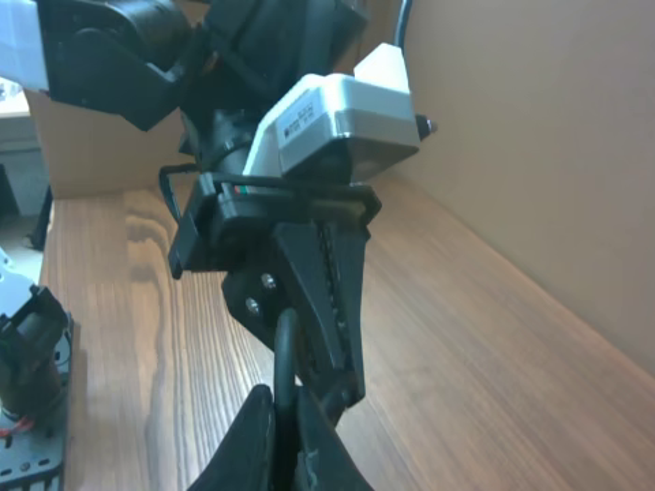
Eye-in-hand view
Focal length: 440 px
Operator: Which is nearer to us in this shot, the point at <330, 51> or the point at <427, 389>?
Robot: Closer: the point at <330, 51>
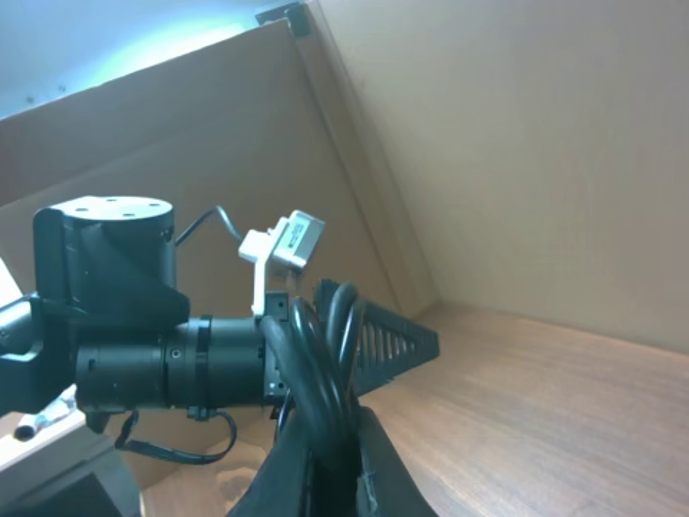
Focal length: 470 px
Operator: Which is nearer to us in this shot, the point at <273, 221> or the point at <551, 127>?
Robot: Closer: the point at <551, 127>
